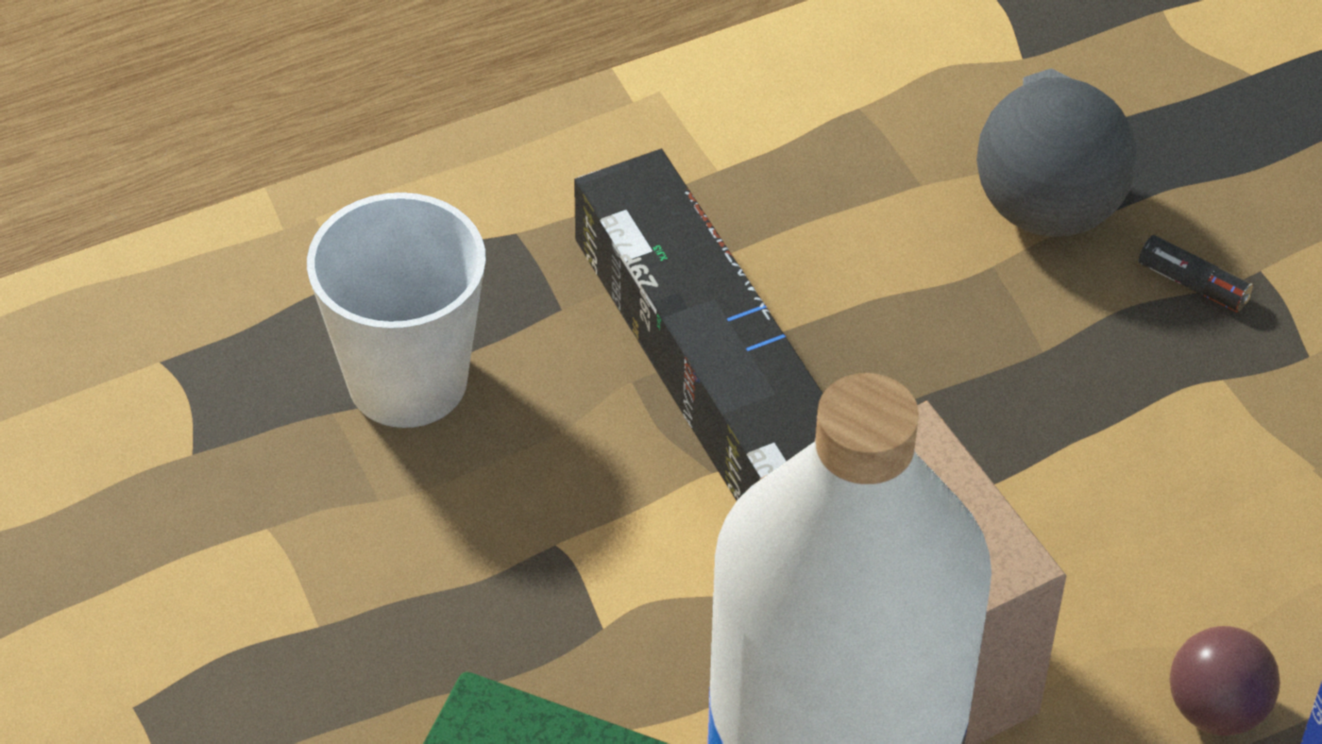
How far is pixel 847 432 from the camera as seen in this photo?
88.1cm

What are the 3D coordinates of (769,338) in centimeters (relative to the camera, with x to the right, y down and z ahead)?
(4.5, -1.4, 125.1)

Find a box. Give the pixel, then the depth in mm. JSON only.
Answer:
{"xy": [696, 317], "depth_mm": 1258}

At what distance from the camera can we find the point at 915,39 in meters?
1.422

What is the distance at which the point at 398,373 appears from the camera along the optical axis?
1.235 metres

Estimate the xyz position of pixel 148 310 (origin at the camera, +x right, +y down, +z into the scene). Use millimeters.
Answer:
(-226, -27, 1313)

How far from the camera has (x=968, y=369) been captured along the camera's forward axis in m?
1.296

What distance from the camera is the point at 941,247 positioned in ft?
4.395

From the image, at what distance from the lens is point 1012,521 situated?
3.691 feet

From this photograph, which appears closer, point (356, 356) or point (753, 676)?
point (753, 676)

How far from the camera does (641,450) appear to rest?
4.155 ft

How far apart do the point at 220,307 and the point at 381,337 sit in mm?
132

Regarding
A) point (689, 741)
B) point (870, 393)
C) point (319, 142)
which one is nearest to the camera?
point (870, 393)

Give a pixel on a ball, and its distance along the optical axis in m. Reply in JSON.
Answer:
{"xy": [1225, 680], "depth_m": 1.150}

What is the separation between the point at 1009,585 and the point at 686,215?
0.873 ft

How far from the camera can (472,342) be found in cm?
126.0

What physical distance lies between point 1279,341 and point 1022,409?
0.400 feet

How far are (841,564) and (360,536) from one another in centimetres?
37.9

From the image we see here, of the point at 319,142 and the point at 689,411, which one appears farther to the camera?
the point at 319,142
